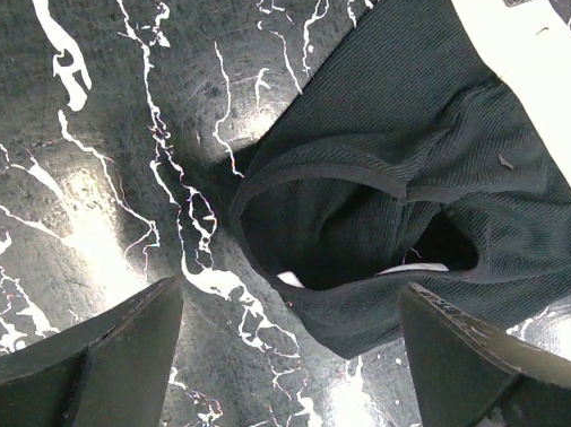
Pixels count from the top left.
How far away from the viewer does the underwear at pixel (421, 150) sit?
Answer: Somewhere near 21.0 cm.
Between the spot at (437, 79) and the spot at (91, 395), which is further from where the shot was taken?
Answer: Probably the spot at (437, 79).
What is the depth value of the spot at (97, 159)?
Answer: Approximately 20.4 cm.
